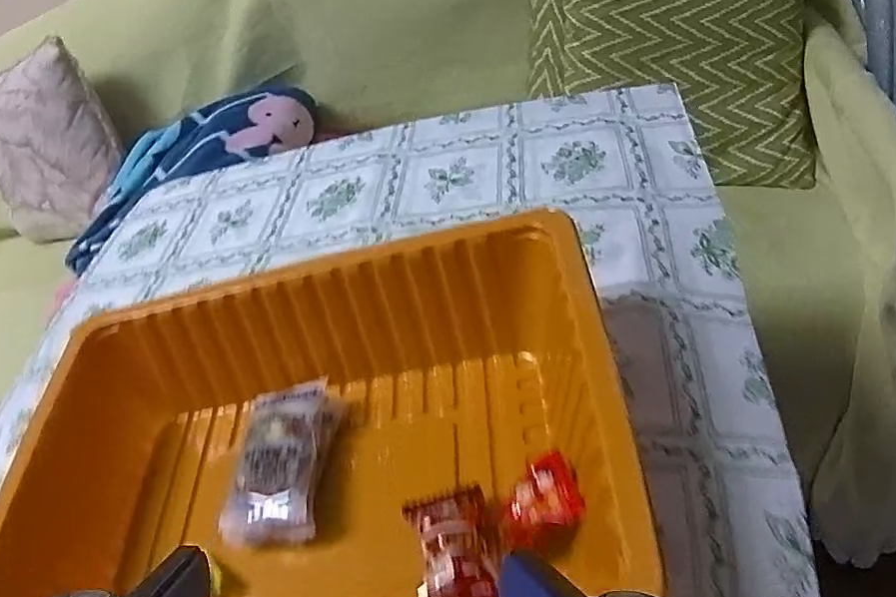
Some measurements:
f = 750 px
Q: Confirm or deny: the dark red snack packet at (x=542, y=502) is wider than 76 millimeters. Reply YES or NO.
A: NO
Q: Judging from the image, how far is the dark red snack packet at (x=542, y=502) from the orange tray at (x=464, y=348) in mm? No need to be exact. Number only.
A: 120
